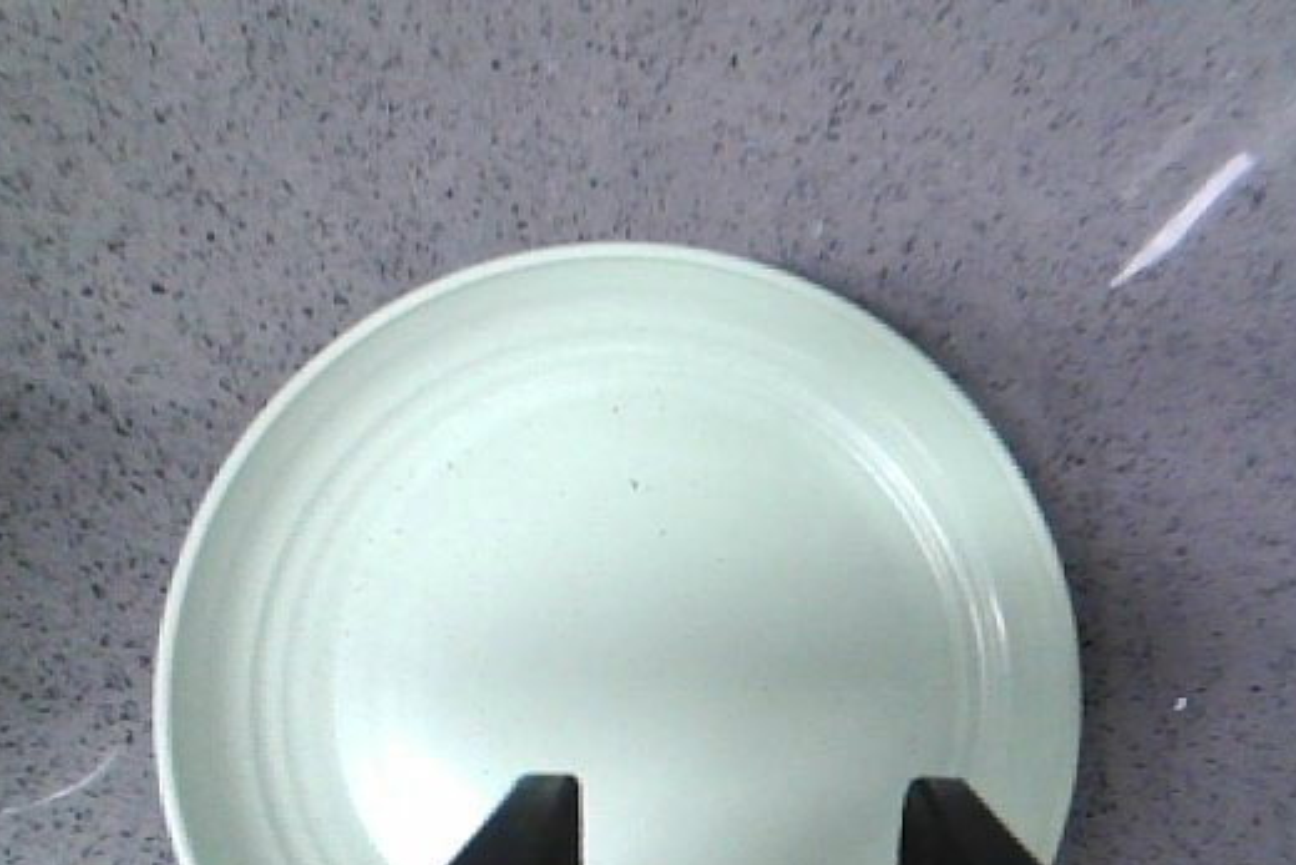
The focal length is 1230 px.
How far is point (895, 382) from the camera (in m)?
0.29
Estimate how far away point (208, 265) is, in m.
0.30
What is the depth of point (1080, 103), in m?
0.33
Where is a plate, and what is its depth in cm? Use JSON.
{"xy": [626, 499], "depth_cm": 29.3}
